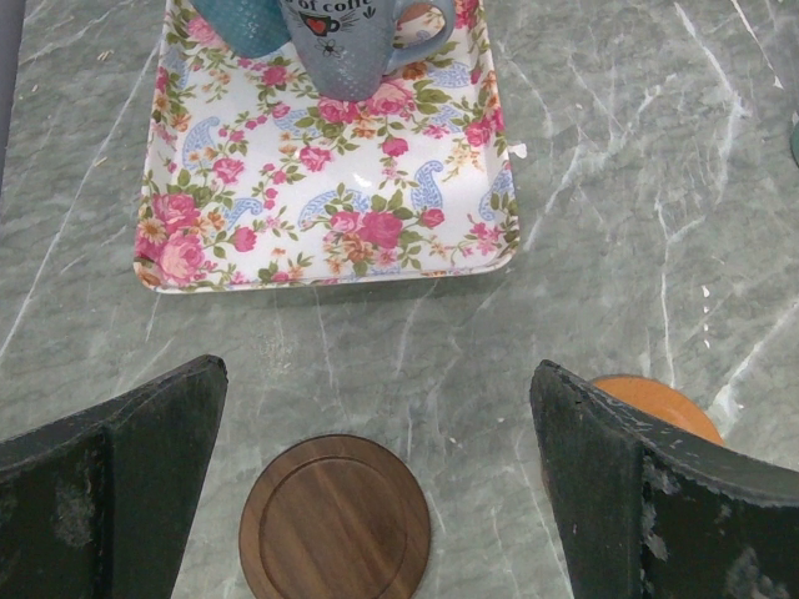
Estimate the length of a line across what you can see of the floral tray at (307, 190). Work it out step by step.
Actual size ≈ 21.5 cm
Edge pixels: (147, 146), (504, 146)
Size in pixels = 504 − 147 = 357 px
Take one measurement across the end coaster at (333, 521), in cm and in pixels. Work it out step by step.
Actual size ≈ 8.8 cm
Edge pixels: (242, 517), (428, 517)
Size in pixels = 428 − 242 = 186 px
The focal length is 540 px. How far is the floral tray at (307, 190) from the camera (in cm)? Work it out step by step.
Depth = focal length × actual size / size in pixels = 540 × 21.5 / 357 = 32.5 cm
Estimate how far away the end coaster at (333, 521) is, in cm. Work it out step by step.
Depth = focal length × actual size / size in pixels = 540 × 8.8 / 186 = 25.5 cm
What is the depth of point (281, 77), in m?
0.355
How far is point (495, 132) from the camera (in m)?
0.323
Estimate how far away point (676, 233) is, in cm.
31.1
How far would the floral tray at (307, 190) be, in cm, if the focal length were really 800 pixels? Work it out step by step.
Depth = focal length × actual size / size in pixels = 800 × 21.5 / 357 = 48.2 cm
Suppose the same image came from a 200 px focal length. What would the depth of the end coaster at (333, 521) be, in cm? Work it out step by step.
Depth = focal length × actual size / size in pixels = 200 × 8.8 / 186 = 9.5 cm
